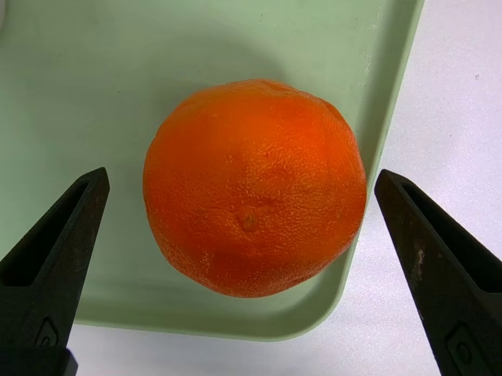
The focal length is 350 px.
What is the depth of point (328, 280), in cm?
17.7
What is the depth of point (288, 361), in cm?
19.6
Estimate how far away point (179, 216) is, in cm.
9.6
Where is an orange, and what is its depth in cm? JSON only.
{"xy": [253, 189], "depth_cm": 9.0}
